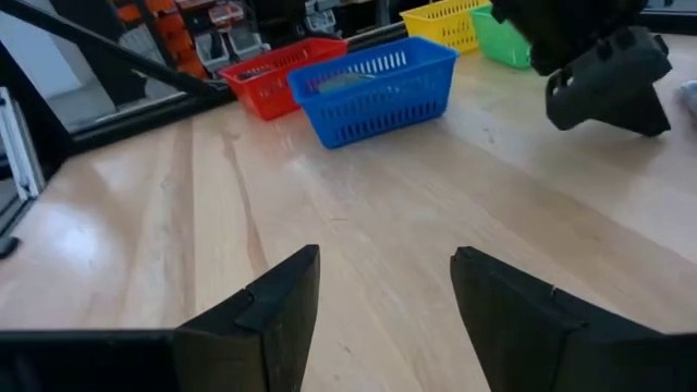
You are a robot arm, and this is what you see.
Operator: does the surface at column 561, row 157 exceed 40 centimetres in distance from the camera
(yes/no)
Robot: no
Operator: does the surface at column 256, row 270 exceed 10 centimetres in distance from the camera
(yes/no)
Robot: yes
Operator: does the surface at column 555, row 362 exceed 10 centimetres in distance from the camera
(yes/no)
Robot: no
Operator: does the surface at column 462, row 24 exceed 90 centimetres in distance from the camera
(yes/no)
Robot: no
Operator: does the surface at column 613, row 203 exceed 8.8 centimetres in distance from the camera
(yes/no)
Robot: yes
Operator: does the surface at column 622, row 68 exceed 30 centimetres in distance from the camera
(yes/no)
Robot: no
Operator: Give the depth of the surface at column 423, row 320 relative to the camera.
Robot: approximately 17.1 centimetres
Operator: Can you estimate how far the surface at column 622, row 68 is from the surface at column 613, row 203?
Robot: approximately 7.5 centimetres
